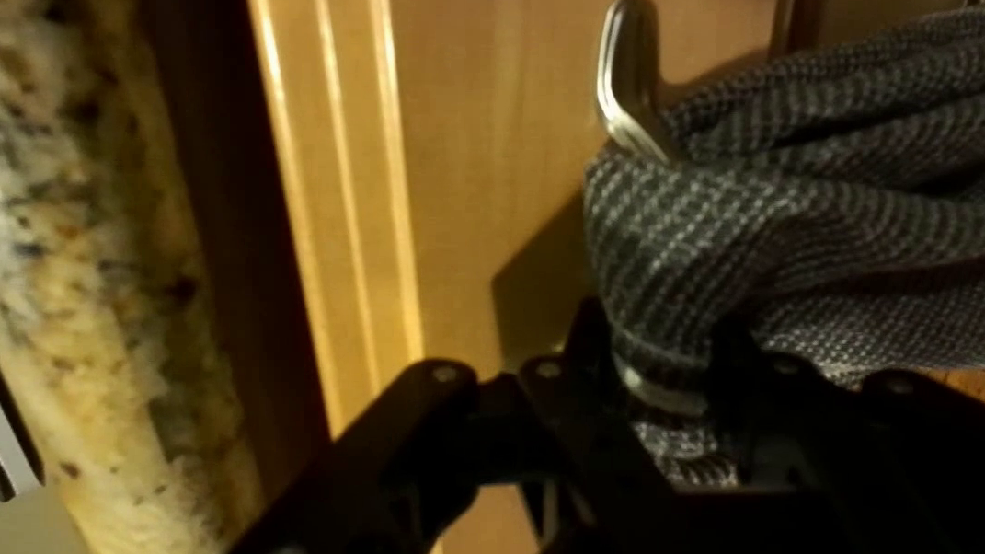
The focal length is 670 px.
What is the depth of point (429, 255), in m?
0.133
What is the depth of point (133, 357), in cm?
11.2
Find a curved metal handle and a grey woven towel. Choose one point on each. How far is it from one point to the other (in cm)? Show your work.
Curved metal handle: pixel (628, 65), depth ≈ 14.1 cm
Grey woven towel: pixel (698, 231), depth ≈ 13.4 cm
Offset across the image ≈ 3.7 cm
Depth offset = 14.1 − 13.4 = 0.7 cm
Total distance = √(offset across the image² + depth offset²) = √(3.7² + 0.7²) = 3.8 cm
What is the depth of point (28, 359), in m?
0.107
